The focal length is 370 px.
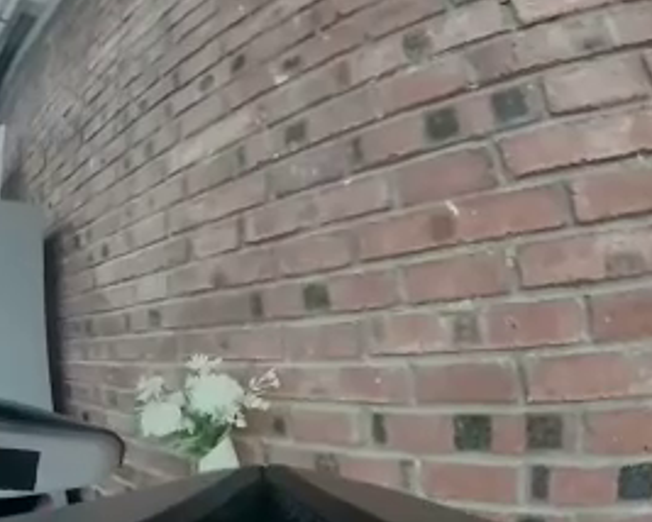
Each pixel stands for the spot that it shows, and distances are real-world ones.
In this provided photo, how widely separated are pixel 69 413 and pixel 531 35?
4.213ft

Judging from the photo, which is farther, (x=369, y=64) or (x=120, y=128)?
(x=120, y=128)

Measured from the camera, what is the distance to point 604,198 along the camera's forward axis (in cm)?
34.1

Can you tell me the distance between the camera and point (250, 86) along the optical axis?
0.579 m

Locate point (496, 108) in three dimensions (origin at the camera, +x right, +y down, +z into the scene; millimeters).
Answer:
(196, -173, 398)

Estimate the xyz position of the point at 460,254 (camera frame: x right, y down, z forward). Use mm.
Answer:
(150, -8, 409)

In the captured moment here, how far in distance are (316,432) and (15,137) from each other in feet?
5.751

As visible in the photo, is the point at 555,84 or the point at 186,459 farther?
the point at 186,459

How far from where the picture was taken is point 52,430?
0.138m

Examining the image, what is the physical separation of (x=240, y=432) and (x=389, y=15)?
656mm

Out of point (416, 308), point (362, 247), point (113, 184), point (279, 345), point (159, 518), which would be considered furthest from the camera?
point (113, 184)

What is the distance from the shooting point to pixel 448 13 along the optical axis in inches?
16.83

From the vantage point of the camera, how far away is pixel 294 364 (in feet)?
1.642

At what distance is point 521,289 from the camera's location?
14.78 inches

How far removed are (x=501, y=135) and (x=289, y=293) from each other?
1.091 ft

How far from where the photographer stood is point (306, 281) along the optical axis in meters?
0.504

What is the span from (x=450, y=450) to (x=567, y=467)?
5.13 inches

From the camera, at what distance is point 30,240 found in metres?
0.804

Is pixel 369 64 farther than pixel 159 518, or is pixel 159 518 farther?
pixel 369 64

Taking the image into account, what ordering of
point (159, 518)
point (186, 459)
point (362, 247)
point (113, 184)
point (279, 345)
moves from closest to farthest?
point (159, 518) < point (362, 247) < point (279, 345) < point (186, 459) < point (113, 184)

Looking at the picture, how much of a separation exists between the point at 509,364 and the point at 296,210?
331mm

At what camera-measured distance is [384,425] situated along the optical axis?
0.432 meters

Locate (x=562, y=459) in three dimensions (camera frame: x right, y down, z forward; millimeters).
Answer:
(258, 203, 334)
